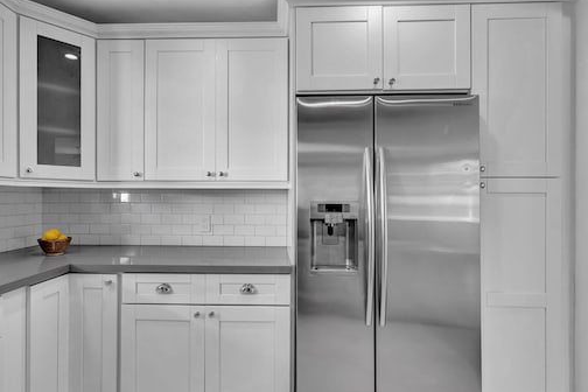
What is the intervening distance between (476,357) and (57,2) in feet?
10.3

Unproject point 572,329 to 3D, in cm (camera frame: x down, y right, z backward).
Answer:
(71, 148, -239)

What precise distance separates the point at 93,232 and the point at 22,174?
0.87m

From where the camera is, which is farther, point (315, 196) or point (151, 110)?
point (151, 110)

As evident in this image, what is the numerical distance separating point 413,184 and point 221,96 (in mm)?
1298

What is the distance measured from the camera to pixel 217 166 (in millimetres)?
2723

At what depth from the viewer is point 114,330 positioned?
2.31 meters

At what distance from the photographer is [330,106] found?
7.29ft

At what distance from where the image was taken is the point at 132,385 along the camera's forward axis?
90.9 inches

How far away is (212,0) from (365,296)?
1945 millimetres

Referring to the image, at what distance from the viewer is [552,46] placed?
7.89 ft

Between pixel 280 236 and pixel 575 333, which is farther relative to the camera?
pixel 280 236

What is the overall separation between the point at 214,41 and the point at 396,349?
208 centimetres

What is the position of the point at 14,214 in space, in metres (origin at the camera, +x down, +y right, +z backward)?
(0.12, -1.82, -2.74)

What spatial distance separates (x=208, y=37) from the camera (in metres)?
2.72

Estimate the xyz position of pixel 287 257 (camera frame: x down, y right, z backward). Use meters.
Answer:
(0.37, -0.04, -2.60)

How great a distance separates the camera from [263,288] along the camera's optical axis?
233 centimetres

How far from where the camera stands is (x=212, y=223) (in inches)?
120

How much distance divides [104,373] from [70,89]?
5.42 feet

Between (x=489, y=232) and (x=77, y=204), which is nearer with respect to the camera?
(x=489, y=232)

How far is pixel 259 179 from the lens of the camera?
8.97 feet
